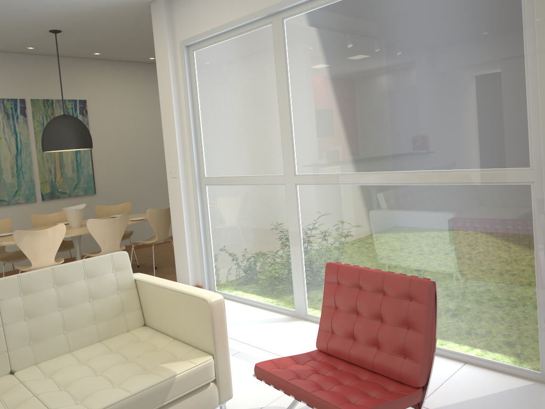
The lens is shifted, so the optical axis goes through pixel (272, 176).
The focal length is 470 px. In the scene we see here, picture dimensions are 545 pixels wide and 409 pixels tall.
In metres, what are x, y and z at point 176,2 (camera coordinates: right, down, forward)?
(-1.00, -1.81, 4.91)

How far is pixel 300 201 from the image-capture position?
159 inches

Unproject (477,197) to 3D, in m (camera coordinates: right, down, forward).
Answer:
(1.29, 0.13, 2.96)

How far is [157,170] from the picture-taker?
8.36 m

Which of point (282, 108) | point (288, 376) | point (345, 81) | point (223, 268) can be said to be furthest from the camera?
point (223, 268)

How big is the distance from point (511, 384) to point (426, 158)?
4.77 ft

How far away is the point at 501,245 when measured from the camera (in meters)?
2.88

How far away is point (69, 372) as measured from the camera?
2431 millimetres

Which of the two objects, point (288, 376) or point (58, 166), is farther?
point (58, 166)

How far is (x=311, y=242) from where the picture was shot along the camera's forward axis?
3987 millimetres

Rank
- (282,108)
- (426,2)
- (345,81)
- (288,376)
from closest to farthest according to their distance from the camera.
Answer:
(288,376) → (426,2) → (345,81) → (282,108)

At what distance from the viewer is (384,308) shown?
7.96 feet

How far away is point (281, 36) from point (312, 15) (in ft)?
1.16

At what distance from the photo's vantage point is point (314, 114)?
12.6 feet

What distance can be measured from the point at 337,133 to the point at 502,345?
1827mm

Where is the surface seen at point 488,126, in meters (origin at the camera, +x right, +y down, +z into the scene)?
(1.32, -0.31, 2.87)

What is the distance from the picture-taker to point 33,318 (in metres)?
2.62

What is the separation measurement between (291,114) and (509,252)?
1.98 meters

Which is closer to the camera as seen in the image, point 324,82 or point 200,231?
point 324,82

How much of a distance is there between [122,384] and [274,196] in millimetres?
2256

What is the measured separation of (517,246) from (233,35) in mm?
2989

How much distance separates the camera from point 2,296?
8.36 feet

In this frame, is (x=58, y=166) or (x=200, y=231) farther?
(x=58, y=166)
